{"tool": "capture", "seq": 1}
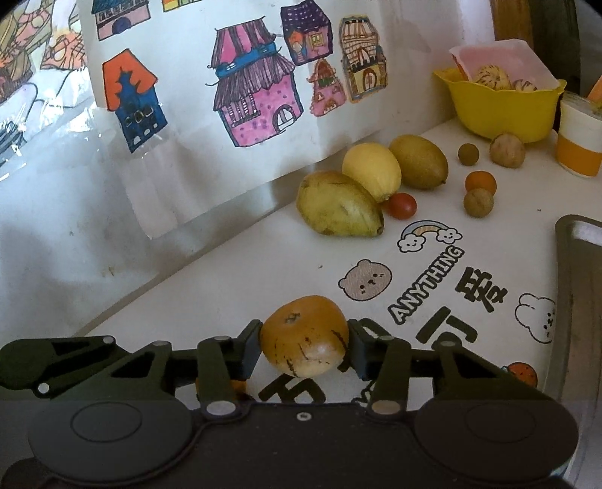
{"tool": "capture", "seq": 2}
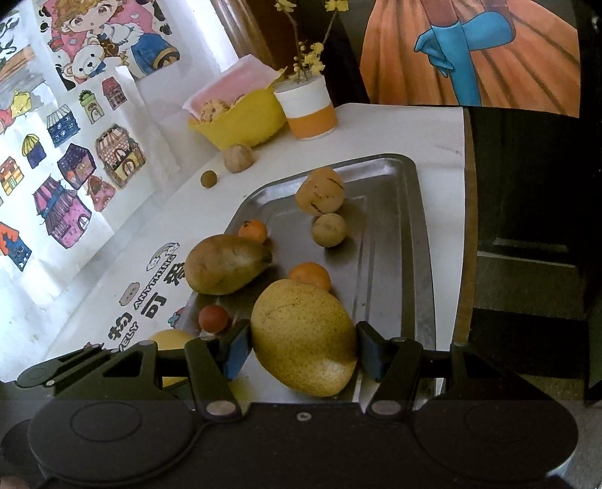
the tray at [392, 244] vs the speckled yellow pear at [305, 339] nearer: The speckled yellow pear.
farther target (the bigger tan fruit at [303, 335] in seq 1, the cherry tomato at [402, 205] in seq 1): The cherry tomato.
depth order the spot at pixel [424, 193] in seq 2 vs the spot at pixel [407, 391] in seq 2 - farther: The spot at pixel [424, 193] in seq 2.
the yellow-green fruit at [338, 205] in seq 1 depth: 21cm.
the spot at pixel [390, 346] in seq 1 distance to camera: 9cm.
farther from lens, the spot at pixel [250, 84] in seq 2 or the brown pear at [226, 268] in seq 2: The spot at pixel [250, 84] in seq 2.
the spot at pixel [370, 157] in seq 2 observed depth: 28cm.
